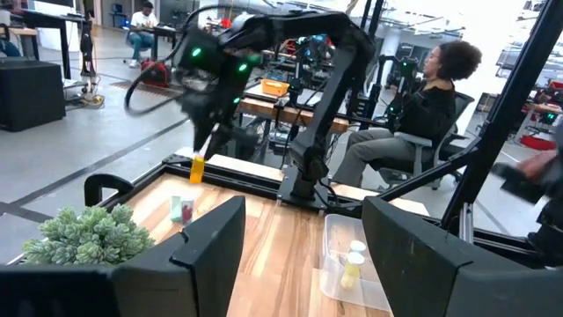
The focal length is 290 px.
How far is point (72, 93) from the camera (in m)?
3.48
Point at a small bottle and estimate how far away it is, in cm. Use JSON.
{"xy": [354, 258], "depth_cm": 46.2}
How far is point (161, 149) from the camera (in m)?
2.77
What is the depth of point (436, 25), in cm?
408.0
